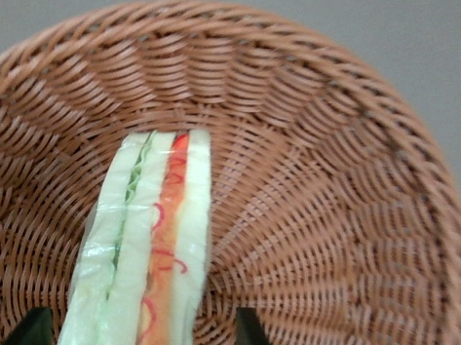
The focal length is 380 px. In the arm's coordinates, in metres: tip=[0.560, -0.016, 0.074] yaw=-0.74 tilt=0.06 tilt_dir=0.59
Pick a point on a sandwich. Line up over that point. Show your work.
Sandwich: at (147, 250)
Spot straight below the gripper: (146, 319)
Error right in the image ~ 0.002 m
Error up in the image ~ 0.033 m
Image right, in the arm's axes = (cos(yaw), sin(yaw)) = (cos(-0.74), sin(-0.74)) = (0.738, -0.674)
Image up, in the arm's axes = (-sin(yaw), cos(yaw)) = (0.674, 0.738)
Move = error right * image right + error up * image up = 0.002 * (0.738, -0.674) + 0.033 * (0.674, 0.738) = (0.024, 0.023) m
Goal = tip + move = (0.560, -0.016) + (0.024, 0.023) = (0.584, 0.007) m
Length of the move = sqrt(0.024**2 + 0.023**2) = 0.033 m
Lined up to begin with (within 0.02 m)? 0.033 >= 0.02, so no
